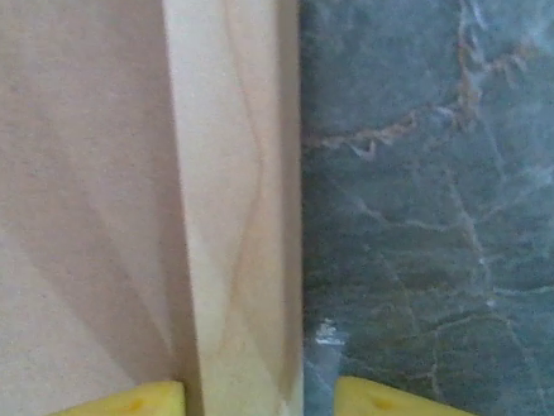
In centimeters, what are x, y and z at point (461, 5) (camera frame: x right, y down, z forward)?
(2.5, -2.8, 6.9)

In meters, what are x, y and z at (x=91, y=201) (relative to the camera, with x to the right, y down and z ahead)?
(-0.035, -0.001, 0.092)

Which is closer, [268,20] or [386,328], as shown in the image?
[268,20]

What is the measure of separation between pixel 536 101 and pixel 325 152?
0.031m

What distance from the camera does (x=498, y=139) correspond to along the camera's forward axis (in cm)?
7.4

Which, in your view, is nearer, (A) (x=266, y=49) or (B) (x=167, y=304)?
(A) (x=266, y=49)

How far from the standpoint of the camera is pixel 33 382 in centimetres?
10.6

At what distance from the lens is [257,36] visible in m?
0.068

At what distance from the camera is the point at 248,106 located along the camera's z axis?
0.234 feet

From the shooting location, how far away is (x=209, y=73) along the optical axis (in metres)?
0.070

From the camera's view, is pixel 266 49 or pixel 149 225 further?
pixel 149 225

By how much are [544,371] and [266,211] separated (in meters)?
0.054

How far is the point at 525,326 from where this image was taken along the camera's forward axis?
3.24 inches

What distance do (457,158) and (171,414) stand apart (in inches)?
2.43

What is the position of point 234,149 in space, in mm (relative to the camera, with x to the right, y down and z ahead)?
(-6, -9, 73)

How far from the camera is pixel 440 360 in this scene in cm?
8.8

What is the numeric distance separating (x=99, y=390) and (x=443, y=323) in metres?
0.072

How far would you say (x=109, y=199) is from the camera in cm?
9.1

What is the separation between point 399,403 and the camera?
79 millimetres

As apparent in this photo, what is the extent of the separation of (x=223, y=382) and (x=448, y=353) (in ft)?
0.131
